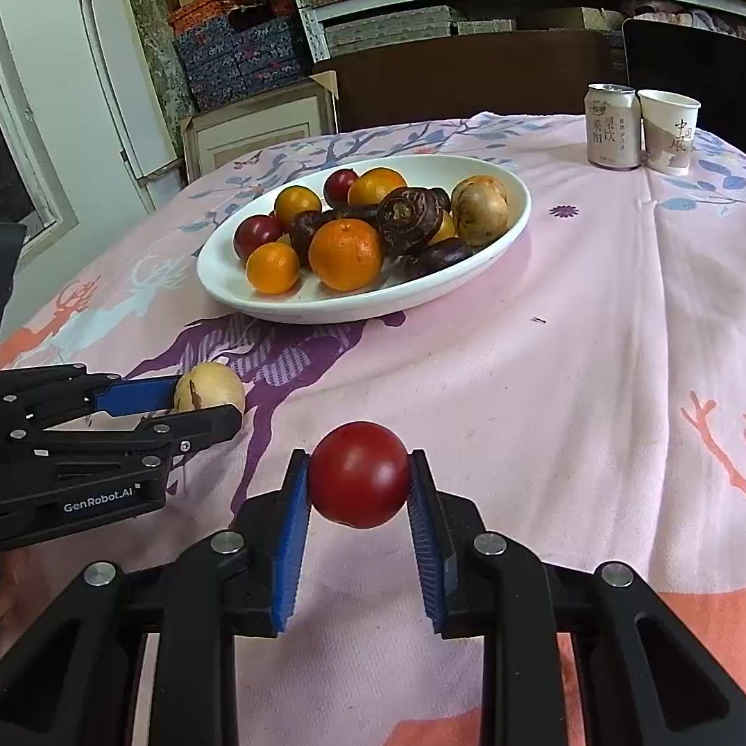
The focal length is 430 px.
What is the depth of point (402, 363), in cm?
22.3
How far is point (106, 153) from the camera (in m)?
1.179
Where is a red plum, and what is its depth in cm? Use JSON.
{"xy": [359, 472], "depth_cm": 10.5}
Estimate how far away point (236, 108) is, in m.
1.277
